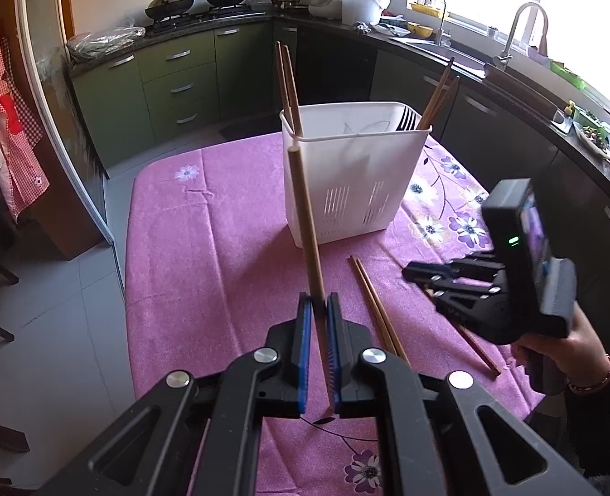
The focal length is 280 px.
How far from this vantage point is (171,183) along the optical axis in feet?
1.33

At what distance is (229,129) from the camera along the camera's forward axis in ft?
5.75

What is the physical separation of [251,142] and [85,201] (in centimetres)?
99.1

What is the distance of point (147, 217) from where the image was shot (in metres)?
0.36

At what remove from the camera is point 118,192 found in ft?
4.61

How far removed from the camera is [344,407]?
0.07m

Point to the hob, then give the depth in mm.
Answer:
[215, 13], 1260 mm

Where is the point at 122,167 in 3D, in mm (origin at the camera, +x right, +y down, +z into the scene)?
(-1213, -509, 1495)

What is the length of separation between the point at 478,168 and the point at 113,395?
1615mm

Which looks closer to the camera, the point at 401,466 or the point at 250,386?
the point at 401,466

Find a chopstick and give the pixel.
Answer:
(304, 217)

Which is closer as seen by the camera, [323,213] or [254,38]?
[323,213]

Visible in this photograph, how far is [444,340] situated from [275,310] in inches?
7.56

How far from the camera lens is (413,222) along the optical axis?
1.228ft

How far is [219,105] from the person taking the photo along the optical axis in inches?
63.52

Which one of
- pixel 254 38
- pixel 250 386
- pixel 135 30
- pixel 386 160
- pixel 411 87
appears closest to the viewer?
pixel 250 386

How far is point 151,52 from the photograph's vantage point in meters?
1.07

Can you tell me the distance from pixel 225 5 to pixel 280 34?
48.0 centimetres

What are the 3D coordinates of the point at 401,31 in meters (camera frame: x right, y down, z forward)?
(0.452, -1.030, 0.970)
